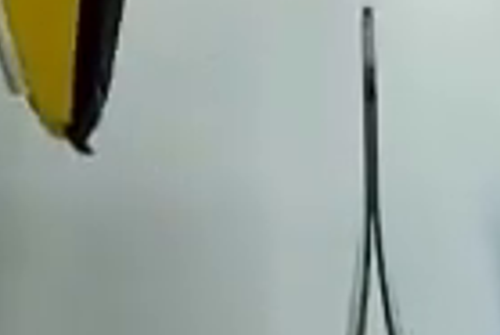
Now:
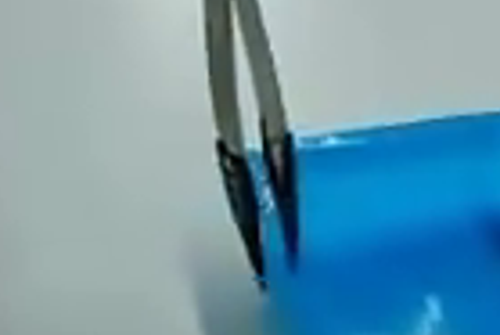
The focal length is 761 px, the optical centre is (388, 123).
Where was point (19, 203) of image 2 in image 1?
[282, 127]
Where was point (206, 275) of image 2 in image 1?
out of view
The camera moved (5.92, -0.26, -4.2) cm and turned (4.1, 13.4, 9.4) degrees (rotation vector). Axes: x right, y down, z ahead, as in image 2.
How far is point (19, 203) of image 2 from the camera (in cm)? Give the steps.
Match in image 1: (282, 127)
Lens distortion: too large to triangulate
Depth ≈ 29.3 cm
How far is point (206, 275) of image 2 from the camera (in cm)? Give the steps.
Match in image 1: out of view, so can't triangulate
Depth ≈ 27.5 cm
